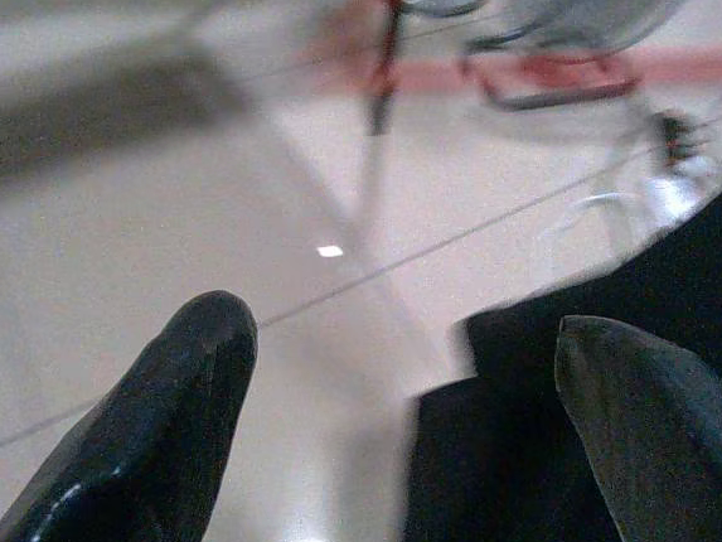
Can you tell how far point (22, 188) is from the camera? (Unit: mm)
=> ~872 mm
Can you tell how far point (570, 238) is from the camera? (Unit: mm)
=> ~949 mm
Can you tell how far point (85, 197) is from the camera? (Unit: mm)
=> ~873 mm
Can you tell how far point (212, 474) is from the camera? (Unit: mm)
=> ~79 mm
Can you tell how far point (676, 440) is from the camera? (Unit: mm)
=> ~66 mm
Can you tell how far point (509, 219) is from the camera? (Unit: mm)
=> ~952 mm
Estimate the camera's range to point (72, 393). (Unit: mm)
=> ~712 mm
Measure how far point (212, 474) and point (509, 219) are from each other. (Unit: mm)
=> ~931 mm
